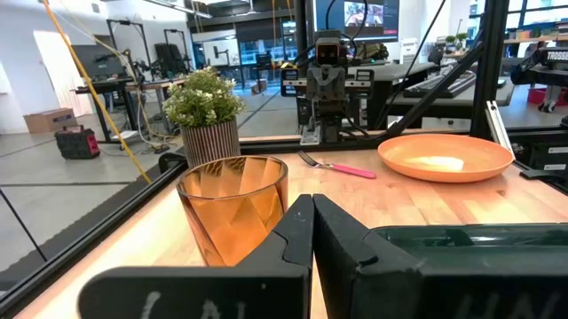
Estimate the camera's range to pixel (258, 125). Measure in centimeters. roughly 451.0 cm
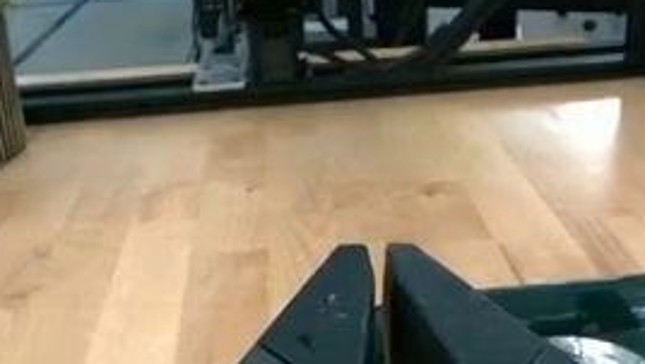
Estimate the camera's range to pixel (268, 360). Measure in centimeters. roughly 7.2 cm
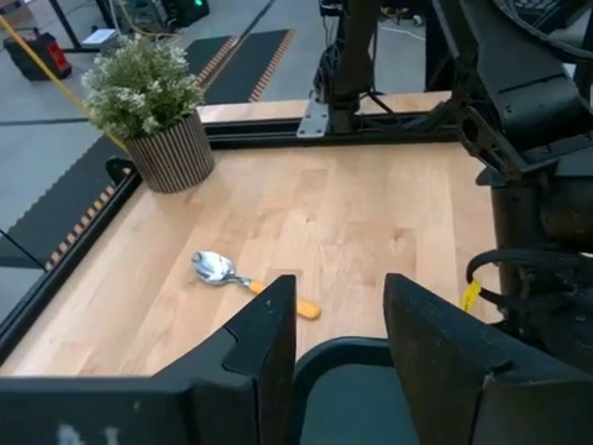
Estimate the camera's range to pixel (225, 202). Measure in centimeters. roughly 64.8 cm
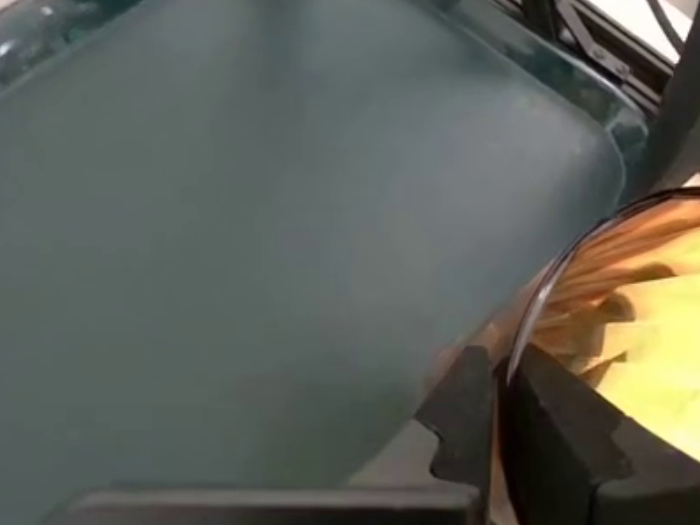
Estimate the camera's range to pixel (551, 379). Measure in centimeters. roughly 8.3 cm
